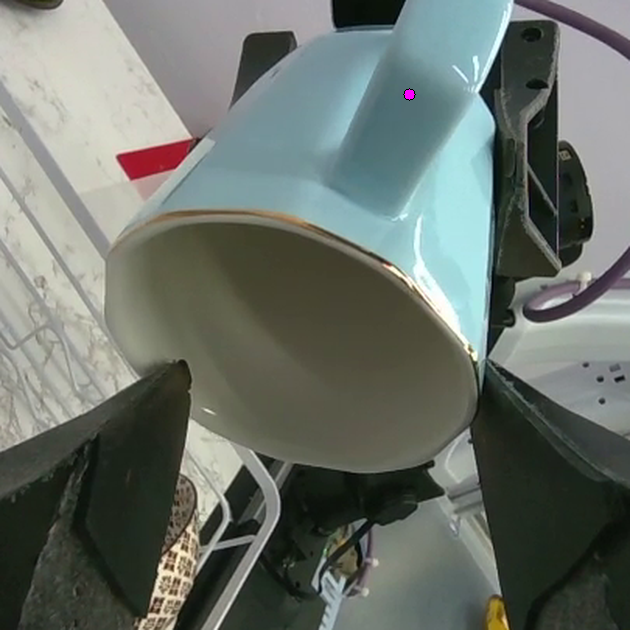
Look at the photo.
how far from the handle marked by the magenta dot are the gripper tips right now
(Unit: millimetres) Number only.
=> 76
